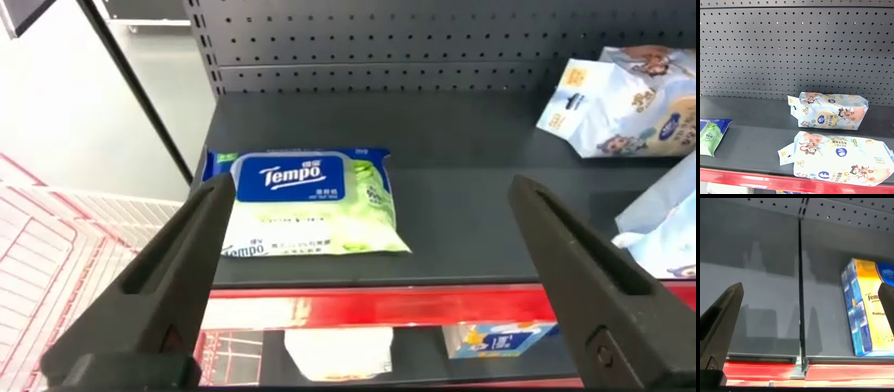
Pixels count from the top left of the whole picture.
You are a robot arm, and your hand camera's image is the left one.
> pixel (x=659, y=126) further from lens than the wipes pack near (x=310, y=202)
yep
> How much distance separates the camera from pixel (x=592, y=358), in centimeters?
Its depth is about 8.2 centimeters.
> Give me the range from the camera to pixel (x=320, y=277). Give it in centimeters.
Estimated at 31.7 centimeters.
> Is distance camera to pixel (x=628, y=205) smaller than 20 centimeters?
nope
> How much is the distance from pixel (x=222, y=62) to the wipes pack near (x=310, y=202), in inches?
The distance is about 10.6 inches.
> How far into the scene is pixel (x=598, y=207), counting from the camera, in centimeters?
Its depth is about 37.6 centimeters.
